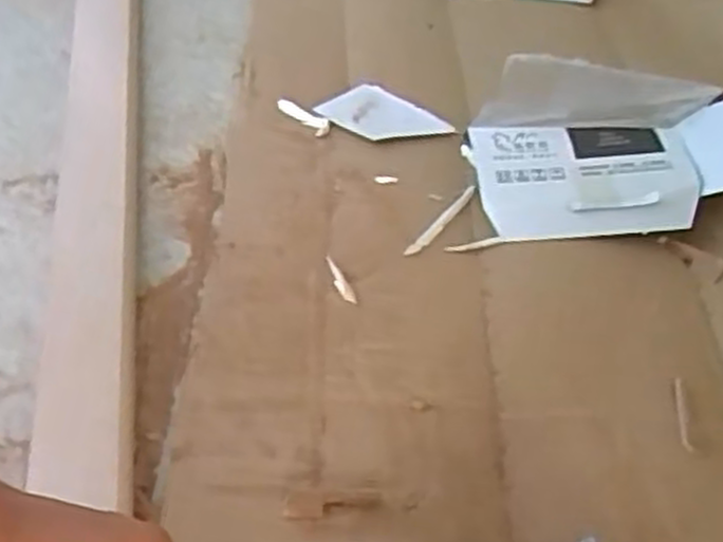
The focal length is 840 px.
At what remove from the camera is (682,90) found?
753 millimetres

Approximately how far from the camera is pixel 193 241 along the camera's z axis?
75.8 centimetres

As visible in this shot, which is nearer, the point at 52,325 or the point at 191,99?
the point at 52,325

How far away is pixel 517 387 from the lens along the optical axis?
658mm

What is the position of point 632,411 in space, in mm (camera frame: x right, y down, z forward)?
(209, 108, 641)

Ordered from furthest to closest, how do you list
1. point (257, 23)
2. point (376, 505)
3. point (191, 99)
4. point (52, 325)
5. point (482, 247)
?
1. point (257, 23)
2. point (191, 99)
3. point (482, 247)
4. point (52, 325)
5. point (376, 505)

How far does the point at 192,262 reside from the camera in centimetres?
74.1

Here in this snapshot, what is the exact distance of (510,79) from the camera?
0.78m

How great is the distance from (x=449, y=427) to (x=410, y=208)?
23.2cm

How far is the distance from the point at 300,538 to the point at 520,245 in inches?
13.39

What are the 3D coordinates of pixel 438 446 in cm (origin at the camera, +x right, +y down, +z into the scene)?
(5.7, 13.0, 62.0)

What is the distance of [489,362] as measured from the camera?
2.205ft

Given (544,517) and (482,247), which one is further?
(482,247)

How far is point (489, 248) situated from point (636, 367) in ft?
0.55

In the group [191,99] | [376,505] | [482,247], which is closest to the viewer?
[376,505]

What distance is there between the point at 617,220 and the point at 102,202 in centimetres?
47.1

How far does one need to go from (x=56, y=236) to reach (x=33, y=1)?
39.9 cm

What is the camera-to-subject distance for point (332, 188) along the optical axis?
807 mm

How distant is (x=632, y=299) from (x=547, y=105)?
20.4 cm

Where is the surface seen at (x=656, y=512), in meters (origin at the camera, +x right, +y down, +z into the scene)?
(0.210, 0.172, 0.590)

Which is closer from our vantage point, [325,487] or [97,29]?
[325,487]

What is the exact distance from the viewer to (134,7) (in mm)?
1024

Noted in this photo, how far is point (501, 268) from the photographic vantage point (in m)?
0.75
